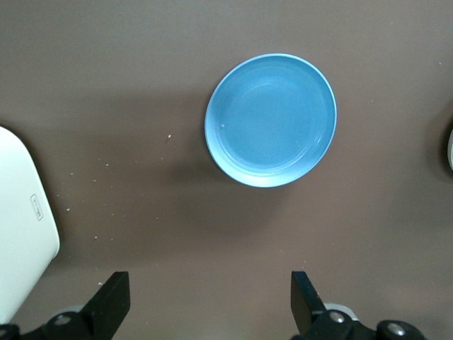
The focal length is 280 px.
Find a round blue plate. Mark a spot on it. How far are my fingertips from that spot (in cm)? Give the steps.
Where the fingertips would meet: pixel (211, 276), depth ≈ 16.4 cm
Round blue plate: pixel (271, 120), depth ≈ 41.8 cm
Forward = object depth - fingertip depth = 41.8 - 16.4 = 25.4 cm
Right of the fingertips ≈ 7.5 cm
Down from the fingertips ≈ -14.2 cm
Distance = √(forward² + right² + down²) = √(25.4² + 7.5² + (-14.2)²) = 30.1 cm
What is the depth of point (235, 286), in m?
0.551
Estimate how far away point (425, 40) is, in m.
0.412
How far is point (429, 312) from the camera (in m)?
0.690
